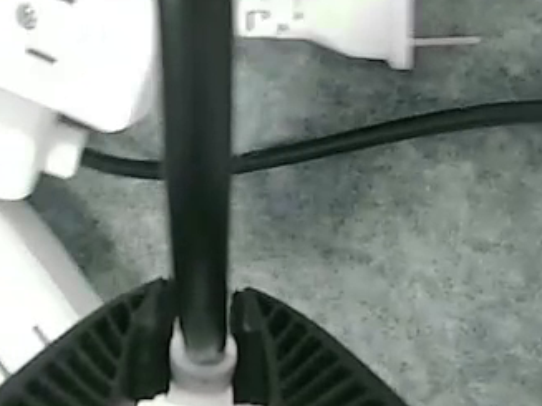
If I'm looking through this camera, how far away is the spot at (493, 125), in cm? Roughly is fine. Spell it out.
Answer:
Seventeen centimetres
Give me the depth of the small white two-prong plug near (196, 400). (in cm) Roughly is fine. Spell it out.
Answer:
Thirteen centimetres
how much further back is the spot at (184, 383) compared to the spot at (47, 380)
(in cm) Roughly is fine. Spell it out.
Answer:
Two centimetres
